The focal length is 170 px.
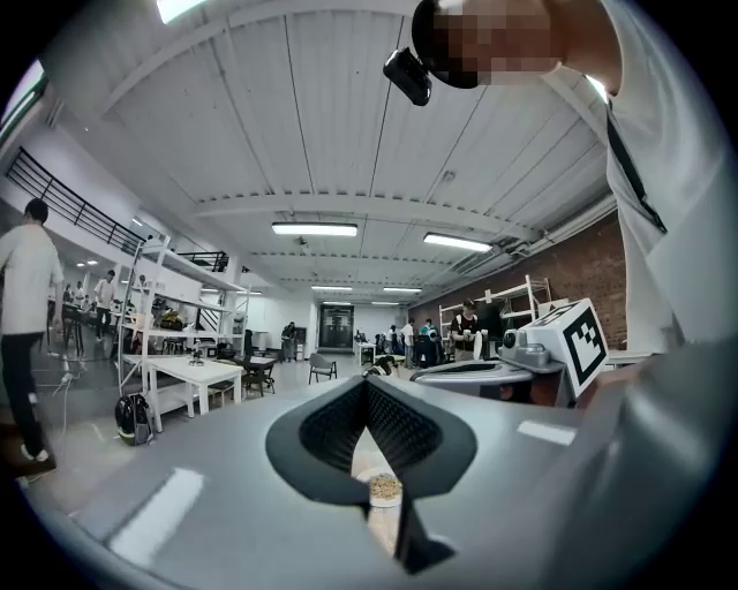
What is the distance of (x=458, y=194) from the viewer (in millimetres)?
2001

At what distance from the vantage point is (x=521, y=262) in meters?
3.02

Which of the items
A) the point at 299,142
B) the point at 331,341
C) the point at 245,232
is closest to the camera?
the point at 299,142

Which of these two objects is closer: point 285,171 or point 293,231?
point 285,171

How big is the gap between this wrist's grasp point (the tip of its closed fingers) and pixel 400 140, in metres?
2.00

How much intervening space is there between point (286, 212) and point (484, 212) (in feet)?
10.16

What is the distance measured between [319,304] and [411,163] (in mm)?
4539

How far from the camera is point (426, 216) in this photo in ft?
7.22

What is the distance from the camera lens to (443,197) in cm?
210.1

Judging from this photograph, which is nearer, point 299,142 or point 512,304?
point 299,142

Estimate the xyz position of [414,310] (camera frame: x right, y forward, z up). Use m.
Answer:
(1.593, 5.677, -0.557)

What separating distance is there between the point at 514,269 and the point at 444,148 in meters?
3.28

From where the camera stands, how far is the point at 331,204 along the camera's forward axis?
207.5 centimetres

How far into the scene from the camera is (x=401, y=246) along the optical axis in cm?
351.5

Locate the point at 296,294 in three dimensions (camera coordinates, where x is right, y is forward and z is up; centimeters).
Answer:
(-219.0, 525.5, -1.6)

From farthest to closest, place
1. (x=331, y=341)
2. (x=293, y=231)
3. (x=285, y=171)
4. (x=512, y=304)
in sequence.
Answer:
1. (x=331, y=341)
2. (x=512, y=304)
3. (x=293, y=231)
4. (x=285, y=171)

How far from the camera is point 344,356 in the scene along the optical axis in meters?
5.06

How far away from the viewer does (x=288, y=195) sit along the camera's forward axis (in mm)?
2027

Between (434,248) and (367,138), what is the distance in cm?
265.7

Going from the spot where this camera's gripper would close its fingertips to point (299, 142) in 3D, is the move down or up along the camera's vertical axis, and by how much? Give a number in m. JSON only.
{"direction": "up", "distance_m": 1.549}

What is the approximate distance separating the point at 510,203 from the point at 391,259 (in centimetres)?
269.0

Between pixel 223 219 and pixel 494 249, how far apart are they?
5182 millimetres

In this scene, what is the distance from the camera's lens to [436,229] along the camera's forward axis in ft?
9.32

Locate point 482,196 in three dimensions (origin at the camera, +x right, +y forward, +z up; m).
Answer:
(1.598, 1.964, 1.349)

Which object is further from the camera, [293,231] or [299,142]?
[293,231]

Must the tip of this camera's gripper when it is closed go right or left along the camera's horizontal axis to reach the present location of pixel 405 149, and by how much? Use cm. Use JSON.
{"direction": "right", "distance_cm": 38.2}

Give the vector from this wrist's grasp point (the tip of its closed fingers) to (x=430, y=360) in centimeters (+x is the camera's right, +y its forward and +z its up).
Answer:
(171.2, 426.1, -173.4)
